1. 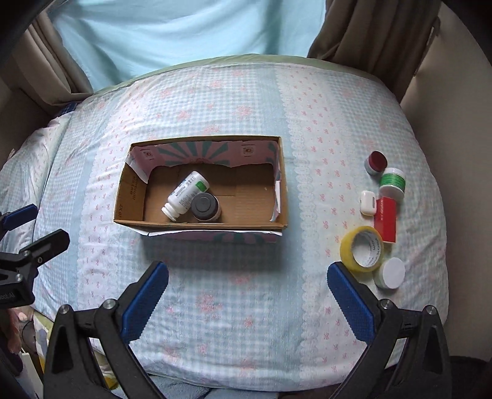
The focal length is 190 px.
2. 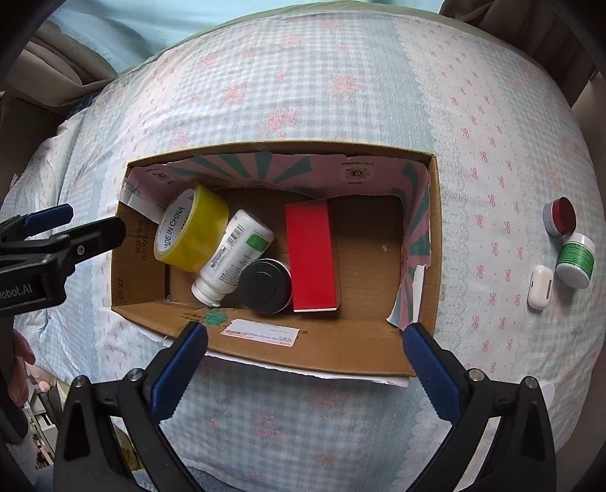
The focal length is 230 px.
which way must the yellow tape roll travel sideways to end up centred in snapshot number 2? Right
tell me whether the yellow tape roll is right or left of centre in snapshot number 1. Right
